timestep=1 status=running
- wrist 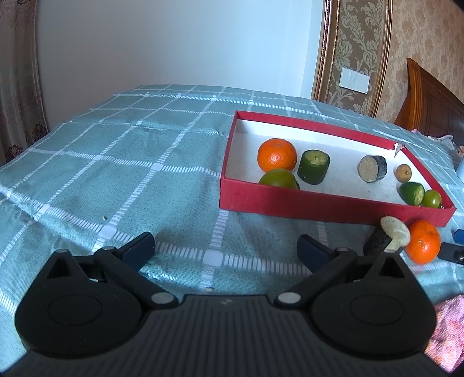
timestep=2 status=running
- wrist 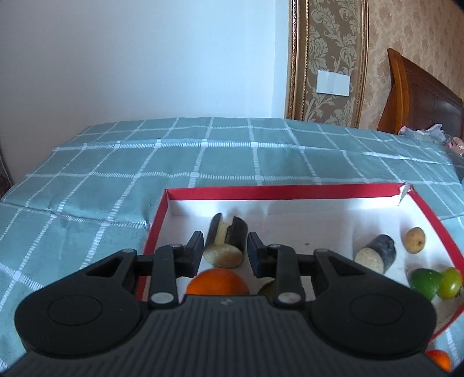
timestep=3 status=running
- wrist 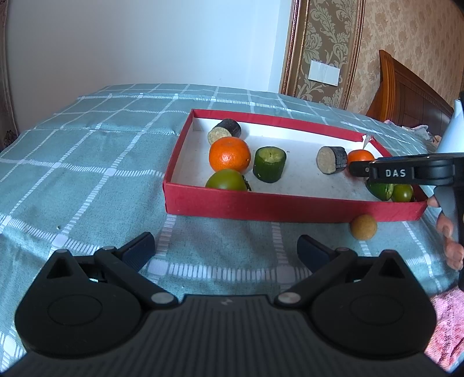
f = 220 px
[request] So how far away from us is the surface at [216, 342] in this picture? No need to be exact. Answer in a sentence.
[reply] The picture puts the surface at [216, 342] at a depth of 4 centimeters.
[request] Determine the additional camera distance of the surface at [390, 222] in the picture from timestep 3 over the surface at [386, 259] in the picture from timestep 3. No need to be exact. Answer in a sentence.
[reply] The range offset of the surface at [390, 222] in the picture from timestep 3 beyond the surface at [386, 259] in the picture from timestep 3 is 12 centimeters.
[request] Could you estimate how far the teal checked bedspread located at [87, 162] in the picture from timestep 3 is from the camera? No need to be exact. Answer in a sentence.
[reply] The estimated depth of the teal checked bedspread located at [87, 162] in the picture from timestep 3 from the camera is 23 centimeters.
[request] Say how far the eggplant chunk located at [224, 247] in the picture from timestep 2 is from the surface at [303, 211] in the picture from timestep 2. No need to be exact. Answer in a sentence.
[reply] The vector from the eggplant chunk located at [224, 247] in the picture from timestep 2 to the surface at [303, 211] in the picture from timestep 2 has a length of 11 centimeters.
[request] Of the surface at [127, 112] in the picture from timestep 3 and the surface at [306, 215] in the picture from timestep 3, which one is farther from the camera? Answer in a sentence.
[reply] Out of the surface at [306, 215] in the picture from timestep 3 and the surface at [127, 112] in the picture from timestep 3, the one further from the camera is the surface at [127, 112] in the picture from timestep 3.
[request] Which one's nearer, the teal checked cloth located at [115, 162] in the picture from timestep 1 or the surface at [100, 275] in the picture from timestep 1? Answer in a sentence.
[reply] Of the teal checked cloth located at [115, 162] in the picture from timestep 1 and the surface at [100, 275] in the picture from timestep 1, the one in front from the camera's view is the surface at [100, 275] in the picture from timestep 1.
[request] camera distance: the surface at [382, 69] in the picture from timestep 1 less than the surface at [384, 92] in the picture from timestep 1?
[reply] yes
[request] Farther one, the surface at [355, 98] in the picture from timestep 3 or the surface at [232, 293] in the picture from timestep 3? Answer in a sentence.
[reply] Between the surface at [355, 98] in the picture from timestep 3 and the surface at [232, 293] in the picture from timestep 3, the greater distance from the camera belongs to the surface at [355, 98] in the picture from timestep 3.
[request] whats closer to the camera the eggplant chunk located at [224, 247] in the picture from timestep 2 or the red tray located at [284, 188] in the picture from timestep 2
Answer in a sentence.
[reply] Out of the eggplant chunk located at [224, 247] in the picture from timestep 2 and the red tray located at [284, 188] in the picture from timestep 2, closest to the camera is the eggplant chunk.
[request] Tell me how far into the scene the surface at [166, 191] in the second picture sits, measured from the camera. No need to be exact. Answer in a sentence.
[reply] The estimated depth of the surface at [166, 191] in the second picture from the camera is 22 centimeters.
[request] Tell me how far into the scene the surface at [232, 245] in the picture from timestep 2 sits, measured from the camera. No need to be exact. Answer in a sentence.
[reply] Relative to the camera, the surface at [232, 245] in the picture from timestep 2 sits at a depth of 16 centimeters.
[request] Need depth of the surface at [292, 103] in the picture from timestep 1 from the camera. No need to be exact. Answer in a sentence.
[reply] Measured from the camera, the surface at [292, 103] in the picture from timestep 1 is 54 centimeters away.
